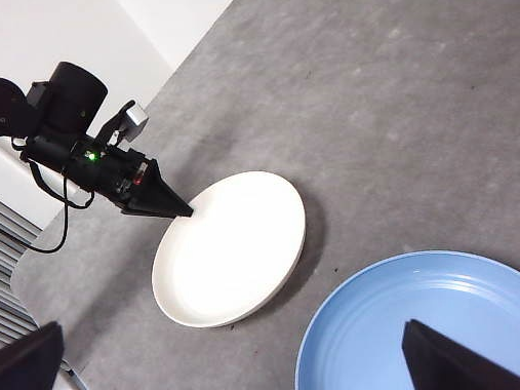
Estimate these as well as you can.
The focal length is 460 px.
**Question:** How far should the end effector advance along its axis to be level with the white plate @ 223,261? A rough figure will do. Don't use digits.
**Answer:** Thirty-seven centimetres.

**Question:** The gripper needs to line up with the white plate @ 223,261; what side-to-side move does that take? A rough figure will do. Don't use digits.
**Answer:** One centimetre to the left.

